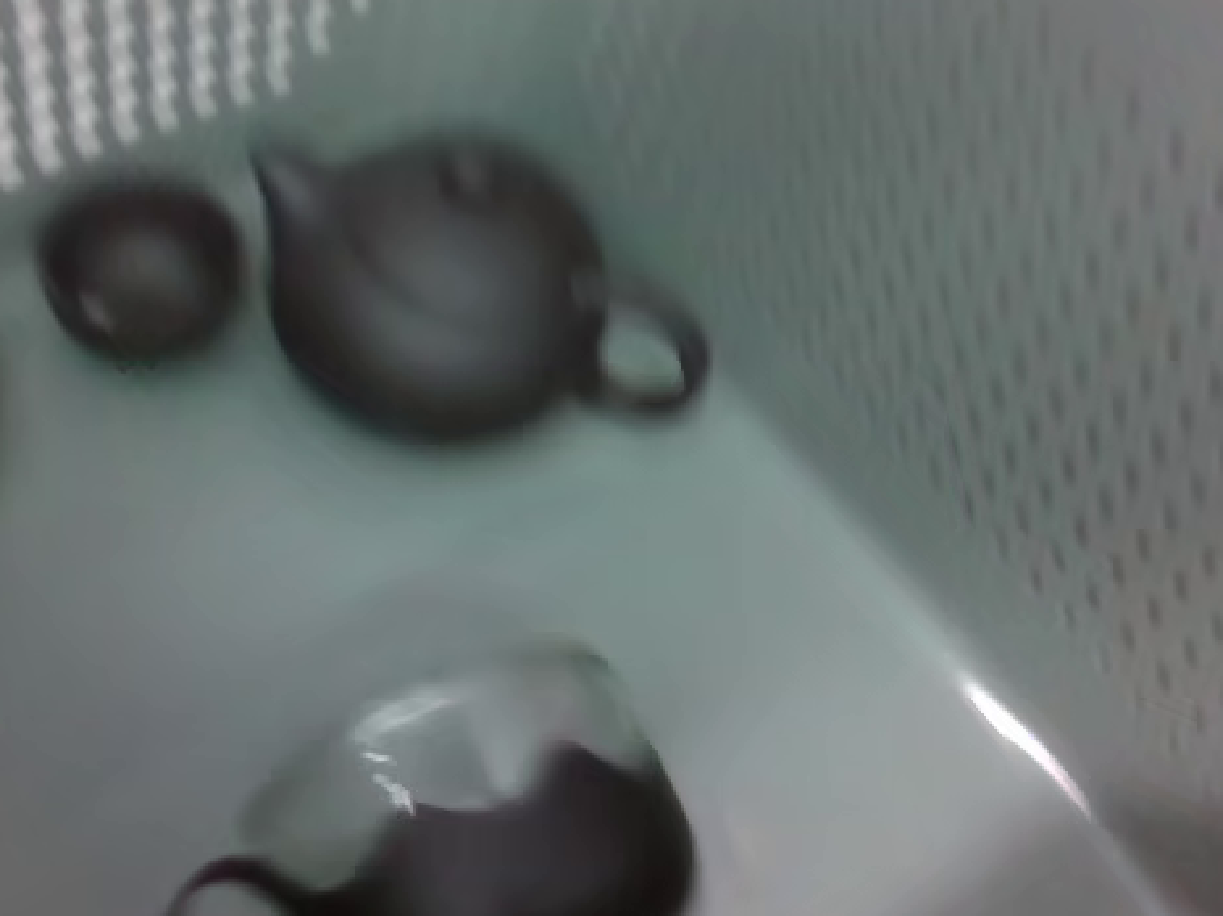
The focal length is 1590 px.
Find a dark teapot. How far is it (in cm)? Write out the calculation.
Position in the image: (435, 288)
Edge pixels: (473, 136), (494, 430)
Apparent size = √((494 − 473)² + (430 − 136)²) = 295 px
Actual size ≈ 6.7 cm
Distance = focal length × actual size / apparent size = 1590 × 6.7 / 295 = 36.1 cm
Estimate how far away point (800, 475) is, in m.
0.388
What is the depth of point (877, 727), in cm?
35.3
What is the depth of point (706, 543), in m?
0.375
